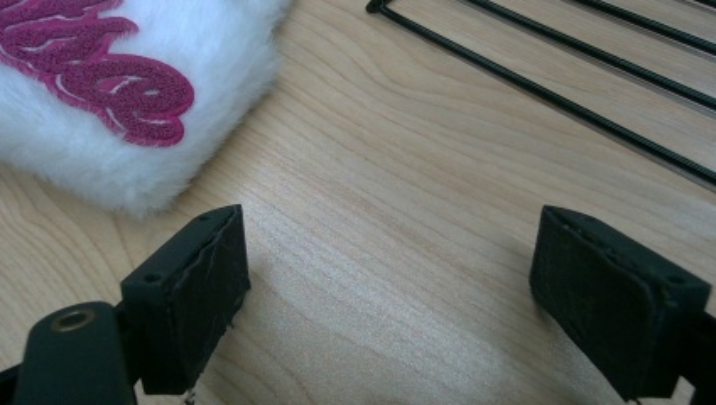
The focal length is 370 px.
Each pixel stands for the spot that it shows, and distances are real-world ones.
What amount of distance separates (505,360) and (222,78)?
126 mm

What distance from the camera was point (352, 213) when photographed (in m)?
0.112

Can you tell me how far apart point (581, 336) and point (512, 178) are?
57 millimetres

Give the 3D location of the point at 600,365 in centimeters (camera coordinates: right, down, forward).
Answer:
(4.6, 3.1, 6.9)

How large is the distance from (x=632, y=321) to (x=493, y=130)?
0.261 feet

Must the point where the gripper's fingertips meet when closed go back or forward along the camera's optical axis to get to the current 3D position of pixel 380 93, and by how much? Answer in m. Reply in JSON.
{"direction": "forward", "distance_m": 0.024}

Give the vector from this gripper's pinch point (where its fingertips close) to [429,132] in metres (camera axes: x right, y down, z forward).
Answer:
(0.016, -0.031, 0.015)

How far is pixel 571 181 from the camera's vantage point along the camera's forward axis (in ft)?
0.384

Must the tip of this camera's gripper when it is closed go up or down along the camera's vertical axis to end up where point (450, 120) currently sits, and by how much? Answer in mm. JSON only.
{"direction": "up", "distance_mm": 35}

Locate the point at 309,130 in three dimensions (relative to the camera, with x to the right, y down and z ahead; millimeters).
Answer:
(-16, -25, 128)

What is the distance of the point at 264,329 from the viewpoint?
9.6cm

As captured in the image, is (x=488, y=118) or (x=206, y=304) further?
(x=488, y=118)

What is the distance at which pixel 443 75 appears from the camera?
0.461 feet

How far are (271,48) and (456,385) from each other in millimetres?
135

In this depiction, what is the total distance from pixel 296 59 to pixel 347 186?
6.2 cm

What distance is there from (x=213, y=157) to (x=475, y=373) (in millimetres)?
102

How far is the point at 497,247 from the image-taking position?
106 millimetres

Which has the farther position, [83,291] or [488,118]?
[488,118]

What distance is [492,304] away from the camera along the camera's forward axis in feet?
0.323

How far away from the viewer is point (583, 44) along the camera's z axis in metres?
0.147

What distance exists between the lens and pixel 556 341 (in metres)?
0.094

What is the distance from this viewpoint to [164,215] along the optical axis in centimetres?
11.2

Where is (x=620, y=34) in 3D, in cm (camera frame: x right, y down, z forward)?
(10.9, -6.9, 15.0)

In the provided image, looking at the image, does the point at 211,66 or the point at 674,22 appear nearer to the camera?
the point at 211,66

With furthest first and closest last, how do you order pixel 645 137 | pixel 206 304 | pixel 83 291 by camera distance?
pixel 645 137, pixel 83 291, pixel 206 304

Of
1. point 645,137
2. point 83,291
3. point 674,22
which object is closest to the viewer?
point 83,291

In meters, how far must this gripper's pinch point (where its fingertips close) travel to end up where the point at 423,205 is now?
0.013
